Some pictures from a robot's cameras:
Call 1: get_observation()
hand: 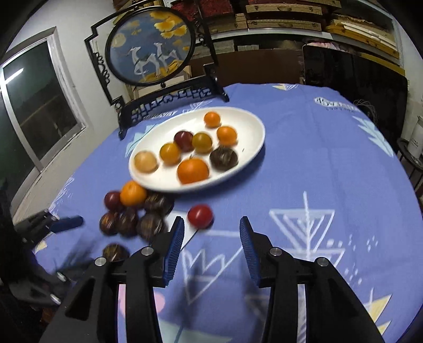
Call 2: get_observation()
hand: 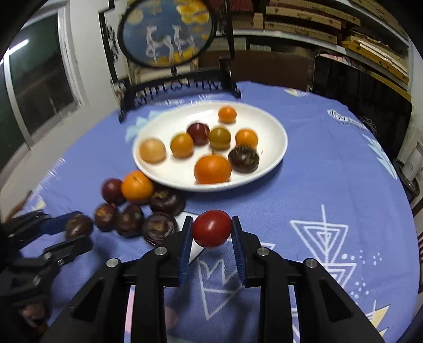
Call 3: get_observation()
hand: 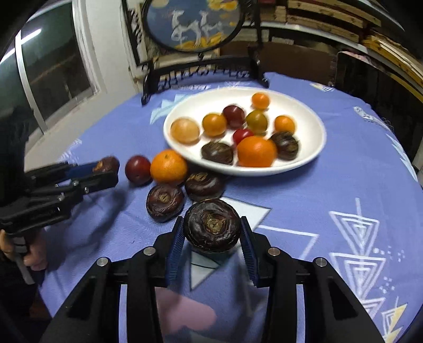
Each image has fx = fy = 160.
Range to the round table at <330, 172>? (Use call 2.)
~216 mm

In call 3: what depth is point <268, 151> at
~161 mm

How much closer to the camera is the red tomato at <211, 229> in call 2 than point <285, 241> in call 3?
29 mm

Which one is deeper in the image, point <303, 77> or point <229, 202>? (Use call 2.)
Point <303, 77>

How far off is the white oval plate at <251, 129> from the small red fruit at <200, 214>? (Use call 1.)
~193 mm

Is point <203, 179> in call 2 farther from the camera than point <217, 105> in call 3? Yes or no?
No

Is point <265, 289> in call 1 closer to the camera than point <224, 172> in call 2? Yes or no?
Yes

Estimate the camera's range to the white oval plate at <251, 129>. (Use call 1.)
~290 mm

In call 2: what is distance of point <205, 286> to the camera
~131 mm

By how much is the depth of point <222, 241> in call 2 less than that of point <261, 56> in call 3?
769 mm

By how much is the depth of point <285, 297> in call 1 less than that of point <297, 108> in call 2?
338 mm

